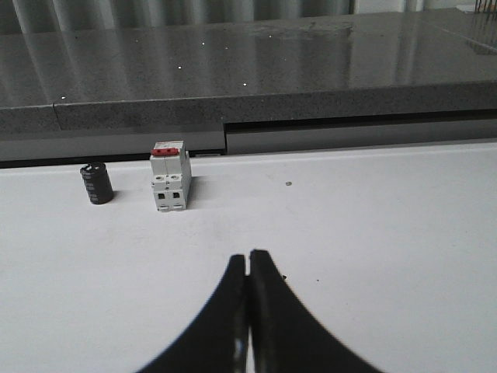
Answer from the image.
<question>What's the physical length of the black cylinder?
Options: 5.1 centimeters | 2.7 centimeters | 18.3 centimeters | 9.7 centimeters</question>
<answer>5.1 centimeters</answer>
<question>Work out how far the black cylinder is from the camera's viewpoint.
Options: 140.6 centimeters | 26.6 centimeters | 46.4 centimeters | 80.8 centimeters</question>
<answer>46.4 centimeters</answer>
